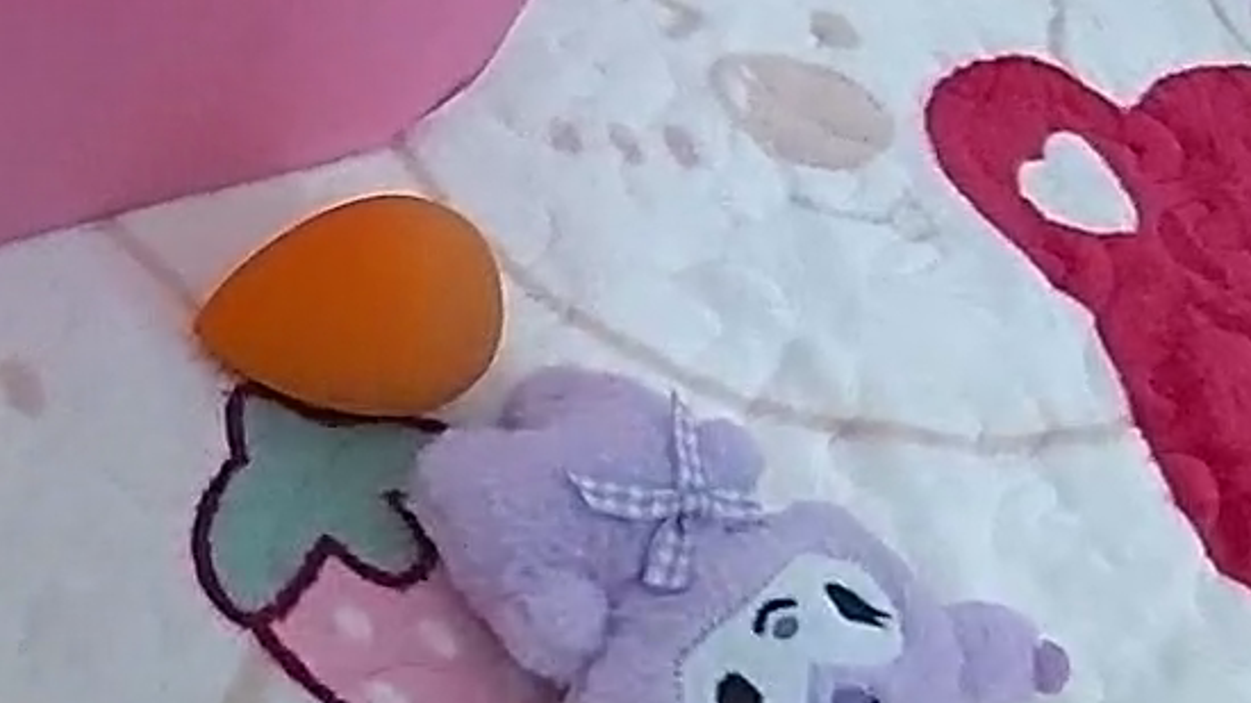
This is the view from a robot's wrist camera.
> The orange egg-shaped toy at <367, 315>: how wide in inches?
about 1.5 inches
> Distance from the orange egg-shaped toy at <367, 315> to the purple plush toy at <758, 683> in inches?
about 3.6 inches
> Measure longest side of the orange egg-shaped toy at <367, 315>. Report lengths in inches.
about 2.1 inches
